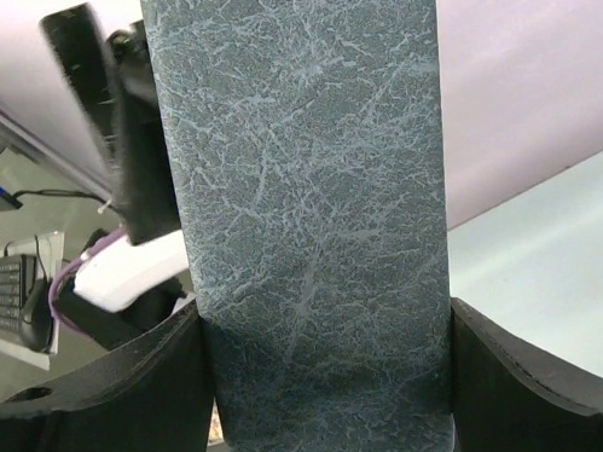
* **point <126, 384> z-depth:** 8.0 centimetres
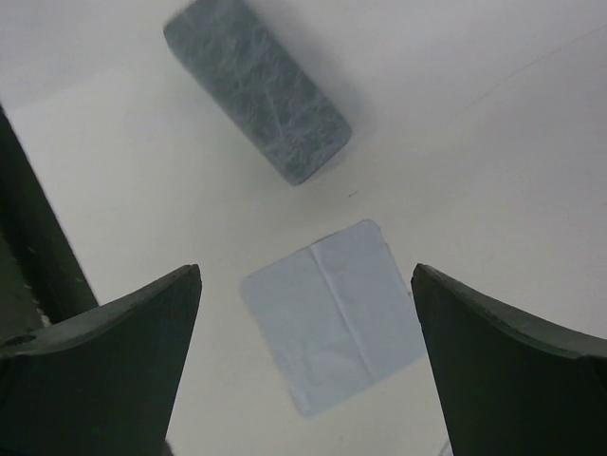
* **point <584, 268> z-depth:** 35.7 centimetres
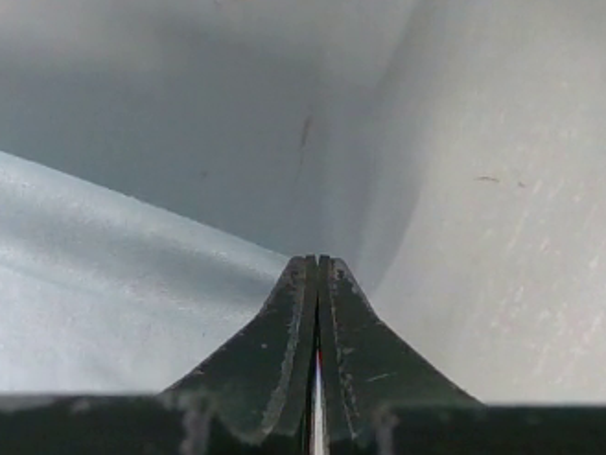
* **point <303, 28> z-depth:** 17.1 centimetres
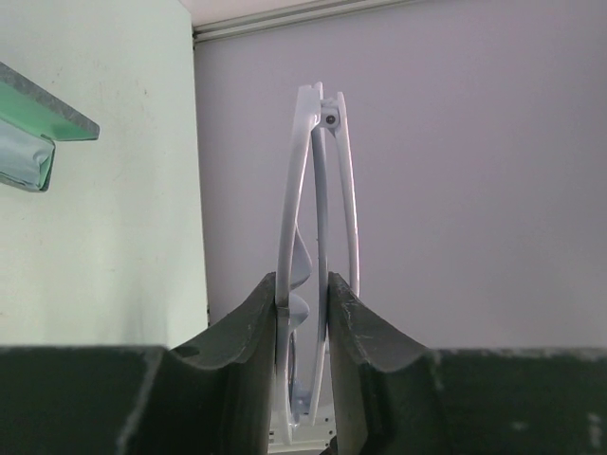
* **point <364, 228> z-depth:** 80.6 centimetres
